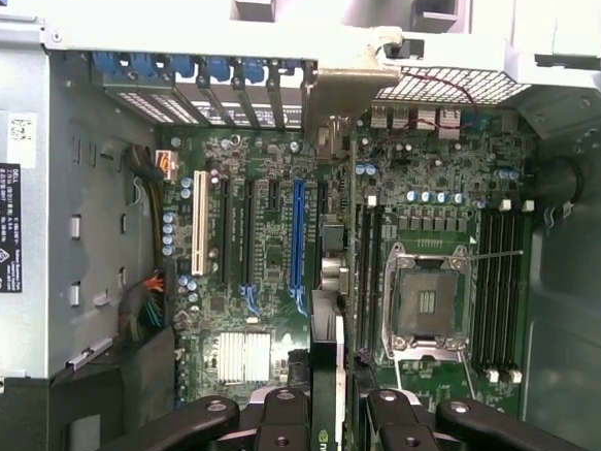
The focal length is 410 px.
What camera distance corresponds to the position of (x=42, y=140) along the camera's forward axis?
0.20 m

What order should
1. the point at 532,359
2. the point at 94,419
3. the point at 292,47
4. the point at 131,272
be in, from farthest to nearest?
1. the point at 532,359
2. the point at 131,272
3. the point at 94,419
4. the point at 292,47

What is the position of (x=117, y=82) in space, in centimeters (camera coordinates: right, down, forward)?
(-10.6, -8.3, 23.8)

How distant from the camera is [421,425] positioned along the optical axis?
0.09m

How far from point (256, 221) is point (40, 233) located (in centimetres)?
17.2

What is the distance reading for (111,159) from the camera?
0.889 feet

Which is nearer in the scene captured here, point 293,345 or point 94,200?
point 94,200

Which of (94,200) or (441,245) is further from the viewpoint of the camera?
(441,245)

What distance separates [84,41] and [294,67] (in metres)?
0.11

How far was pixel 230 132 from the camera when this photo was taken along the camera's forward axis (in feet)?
1.14

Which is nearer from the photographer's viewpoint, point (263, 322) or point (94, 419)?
point (94, 419)

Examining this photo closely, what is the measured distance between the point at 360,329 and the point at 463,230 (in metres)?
0.12

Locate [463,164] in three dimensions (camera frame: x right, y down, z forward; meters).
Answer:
(0.141, -0.053, 0.349)

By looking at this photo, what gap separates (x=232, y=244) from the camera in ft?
1.14

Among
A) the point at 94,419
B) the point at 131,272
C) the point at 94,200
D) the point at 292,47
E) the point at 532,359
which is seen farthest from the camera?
the point at 532,359

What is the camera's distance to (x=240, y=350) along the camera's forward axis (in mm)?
347

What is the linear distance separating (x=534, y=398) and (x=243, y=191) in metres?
0.31

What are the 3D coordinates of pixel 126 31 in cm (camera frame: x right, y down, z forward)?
(-8.3, -9.3, 19.7)

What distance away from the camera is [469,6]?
36.6cm

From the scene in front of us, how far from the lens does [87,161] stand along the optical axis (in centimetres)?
24.0

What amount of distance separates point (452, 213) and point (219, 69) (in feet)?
0.75

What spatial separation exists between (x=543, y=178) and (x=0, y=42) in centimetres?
37.8

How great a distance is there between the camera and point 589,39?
215mm
